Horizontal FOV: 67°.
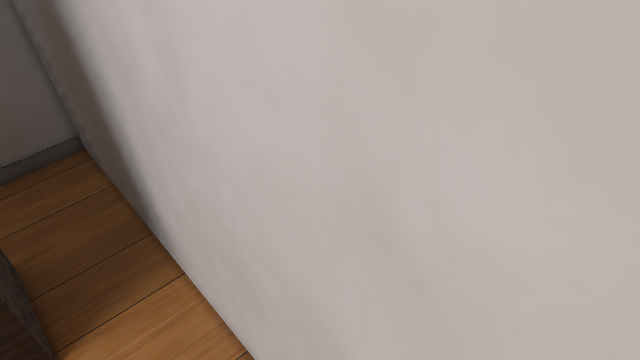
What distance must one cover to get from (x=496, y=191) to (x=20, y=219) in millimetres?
2231

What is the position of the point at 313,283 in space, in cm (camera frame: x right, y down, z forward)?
(-1.0, 16.1, 75.1)

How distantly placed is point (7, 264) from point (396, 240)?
173.0cm

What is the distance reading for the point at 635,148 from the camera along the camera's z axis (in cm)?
25.9

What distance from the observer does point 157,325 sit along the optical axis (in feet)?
5.275

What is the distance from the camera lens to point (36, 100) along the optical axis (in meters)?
2.199

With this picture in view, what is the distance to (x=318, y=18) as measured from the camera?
1.385ft

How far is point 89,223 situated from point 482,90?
202.1 centimetres

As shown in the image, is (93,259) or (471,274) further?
(93,259)

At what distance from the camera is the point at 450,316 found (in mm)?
484

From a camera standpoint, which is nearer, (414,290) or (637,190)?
(637,190)

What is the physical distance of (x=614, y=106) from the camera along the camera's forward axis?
25.7 cm

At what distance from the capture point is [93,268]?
182.3 cm

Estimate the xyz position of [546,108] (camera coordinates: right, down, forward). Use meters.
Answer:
(0.136, -0.043, 0.289)

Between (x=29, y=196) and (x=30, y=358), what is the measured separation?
0.980 meters

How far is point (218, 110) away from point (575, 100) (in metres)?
0.539

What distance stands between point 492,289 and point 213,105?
486 millimetres

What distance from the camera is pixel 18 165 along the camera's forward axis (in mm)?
2270

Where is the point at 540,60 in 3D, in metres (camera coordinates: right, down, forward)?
(0.127, -0.069, 0.277)

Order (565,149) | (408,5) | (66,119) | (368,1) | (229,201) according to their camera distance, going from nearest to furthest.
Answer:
1. (565,149)
2. (408,5)
3. (368,1)
4. (229,201)
5. (66,119)

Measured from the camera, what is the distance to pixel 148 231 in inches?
76.80

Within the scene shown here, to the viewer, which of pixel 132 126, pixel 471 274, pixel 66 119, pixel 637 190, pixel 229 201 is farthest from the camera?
pixel 66 119
